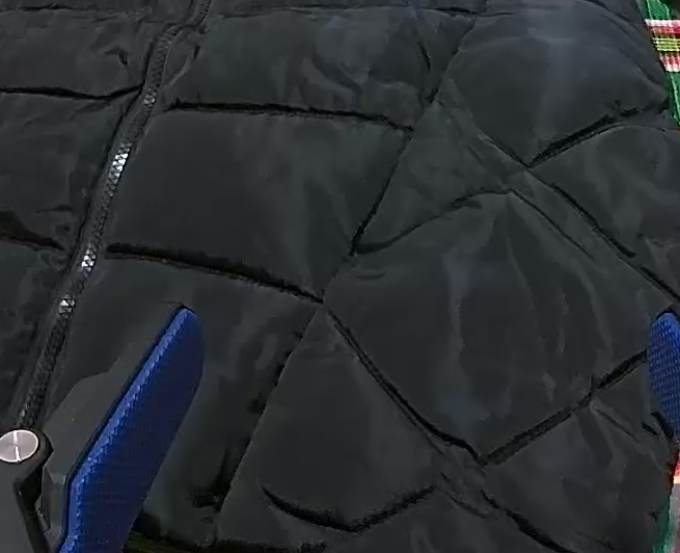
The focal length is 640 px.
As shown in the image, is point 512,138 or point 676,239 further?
point 512,138

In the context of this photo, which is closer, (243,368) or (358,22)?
(243,368)

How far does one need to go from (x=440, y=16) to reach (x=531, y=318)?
16.1 cm

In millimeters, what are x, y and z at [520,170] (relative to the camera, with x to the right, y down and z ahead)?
(68, -39, 233)

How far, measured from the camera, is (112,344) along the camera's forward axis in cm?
23.6

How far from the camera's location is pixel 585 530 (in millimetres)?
167

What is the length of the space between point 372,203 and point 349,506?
11.4 centimetres

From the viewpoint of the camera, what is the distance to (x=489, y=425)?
0.188 m

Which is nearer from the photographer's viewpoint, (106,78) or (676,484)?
(676,484)

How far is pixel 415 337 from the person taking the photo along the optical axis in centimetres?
21.0

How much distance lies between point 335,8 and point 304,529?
0.240 metres

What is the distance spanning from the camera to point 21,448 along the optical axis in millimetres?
81

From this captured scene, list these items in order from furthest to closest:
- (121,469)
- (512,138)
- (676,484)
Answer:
(512,138)
(676,484)
(121,469)

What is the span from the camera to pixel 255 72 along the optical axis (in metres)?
0.285

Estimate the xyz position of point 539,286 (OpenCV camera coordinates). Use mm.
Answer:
(65, 4, 204)

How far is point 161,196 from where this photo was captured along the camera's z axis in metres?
0.260

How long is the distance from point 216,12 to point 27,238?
0.513 feet

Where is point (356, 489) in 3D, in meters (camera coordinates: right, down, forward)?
(0.004, 0.067, 0.193)

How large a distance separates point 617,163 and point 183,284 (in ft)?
0.562

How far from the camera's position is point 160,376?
0.105 meters

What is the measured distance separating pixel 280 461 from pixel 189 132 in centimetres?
14.9

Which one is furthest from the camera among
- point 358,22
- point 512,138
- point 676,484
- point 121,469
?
point 358,22

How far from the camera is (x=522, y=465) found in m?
0.180
